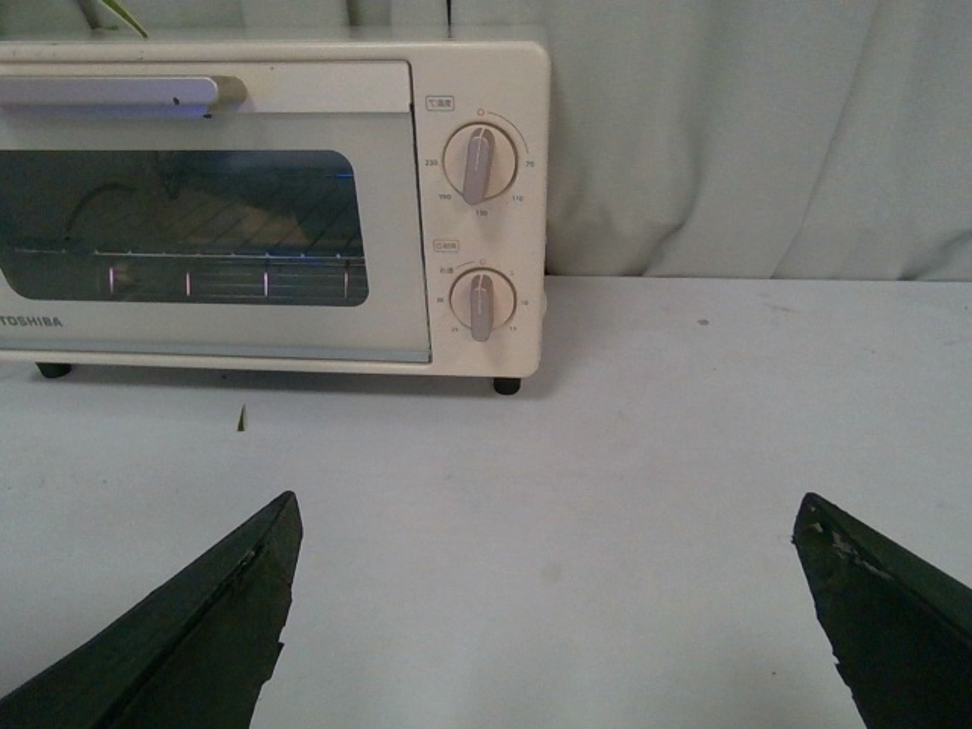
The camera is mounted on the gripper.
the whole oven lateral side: left
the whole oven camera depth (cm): 32.3
